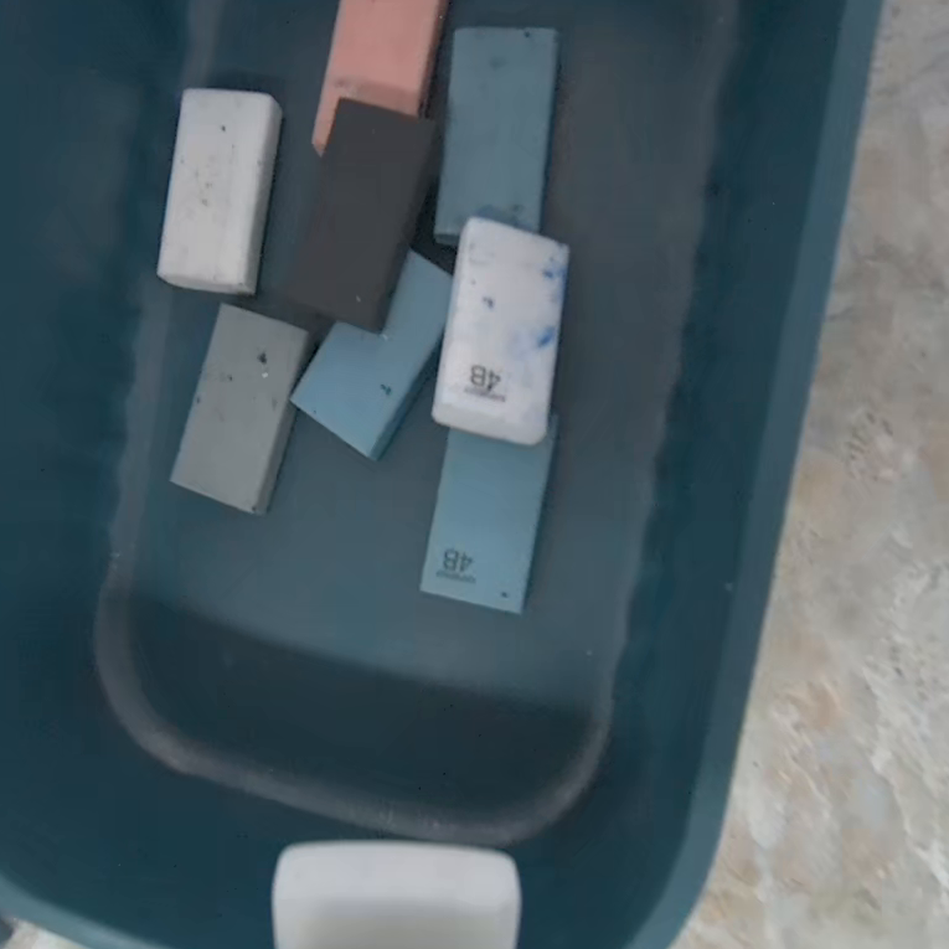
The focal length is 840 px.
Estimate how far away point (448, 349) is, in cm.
18.5
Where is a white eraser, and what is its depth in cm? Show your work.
Pixel: (227, 134)
Endpoints: (170, 183), (268, 197)
Apparent size = √((268 − 170)² + (197 − 183)²) = 99 px
Actual size ≈ 2.6 cm
Depth = focal length × actual size ÷ apparent size = 840 × 2.6 ÷ 99 = 22.1 cm
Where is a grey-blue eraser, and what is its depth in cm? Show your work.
Pixel: (360, 382)
Endpoints: (332, 431), (432, 264)
Apparent size = √((432 − 332)² + (431 − 264)²) = 195 px
Actual size ≈ 4.4 cm
Depth = focal length × actual size ÷ apparent size = 840 × 4.4 ÷ 195 = 19.0 cm
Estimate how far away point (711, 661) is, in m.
0.14
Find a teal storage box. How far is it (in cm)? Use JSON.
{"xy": [178, 682], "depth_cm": 22.2}
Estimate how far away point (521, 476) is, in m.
0.20
